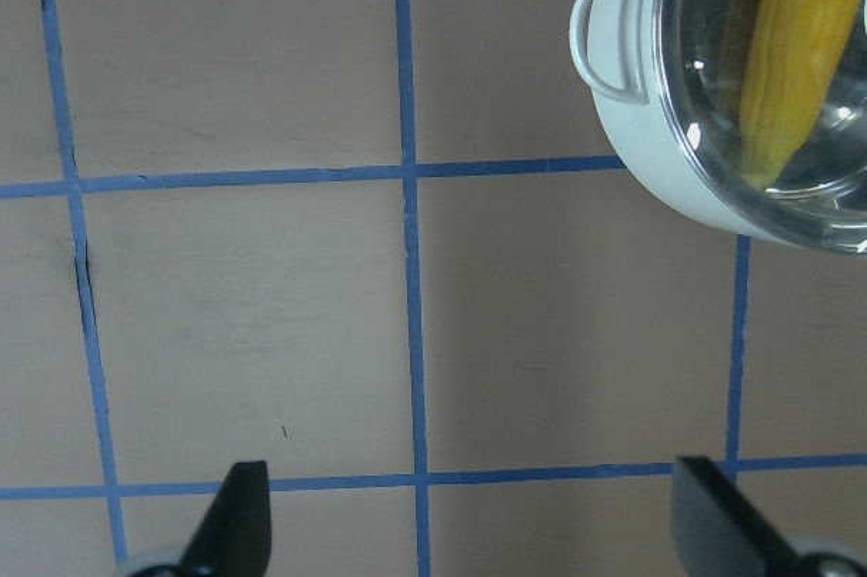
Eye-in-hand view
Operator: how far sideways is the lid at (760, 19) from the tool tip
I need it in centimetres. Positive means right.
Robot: +18.9
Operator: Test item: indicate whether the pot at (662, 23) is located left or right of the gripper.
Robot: right
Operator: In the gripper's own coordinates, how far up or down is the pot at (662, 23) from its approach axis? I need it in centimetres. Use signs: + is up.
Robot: +14.4
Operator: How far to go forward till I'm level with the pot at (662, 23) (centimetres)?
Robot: 17.8
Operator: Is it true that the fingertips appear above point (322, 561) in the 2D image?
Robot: yes
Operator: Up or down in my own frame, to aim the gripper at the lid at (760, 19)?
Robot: up
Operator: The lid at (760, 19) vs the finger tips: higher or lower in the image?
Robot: higher
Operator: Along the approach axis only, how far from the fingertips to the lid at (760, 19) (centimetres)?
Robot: 23.9
